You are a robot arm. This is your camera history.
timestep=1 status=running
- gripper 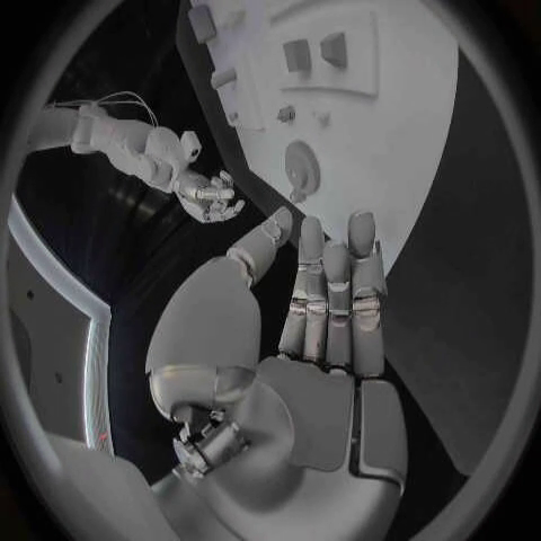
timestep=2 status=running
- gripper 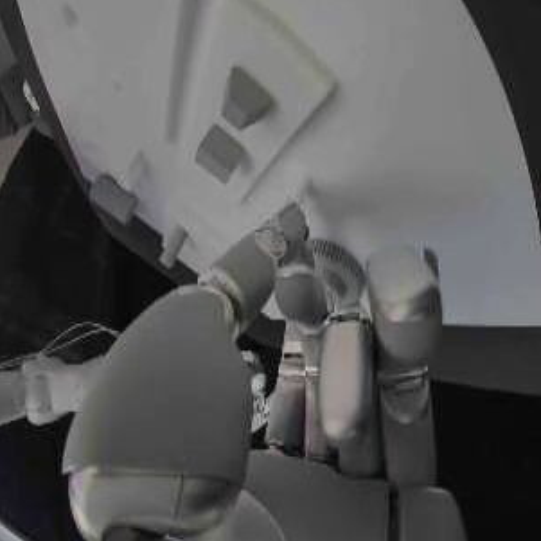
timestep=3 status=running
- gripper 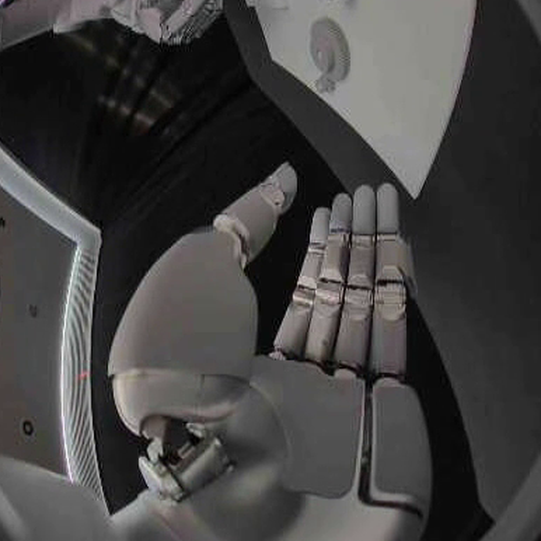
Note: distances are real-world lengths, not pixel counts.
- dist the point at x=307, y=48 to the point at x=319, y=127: 158 mm
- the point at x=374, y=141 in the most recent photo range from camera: 181 mm
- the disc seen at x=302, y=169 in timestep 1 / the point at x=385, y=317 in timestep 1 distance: 213 mm
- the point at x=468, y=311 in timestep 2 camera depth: 137 mm
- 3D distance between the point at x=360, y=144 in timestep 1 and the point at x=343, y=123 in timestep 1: 22 mm
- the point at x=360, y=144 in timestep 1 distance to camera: 101 mm
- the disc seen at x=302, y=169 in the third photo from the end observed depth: 169 mm
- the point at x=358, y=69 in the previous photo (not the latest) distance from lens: 79 mm
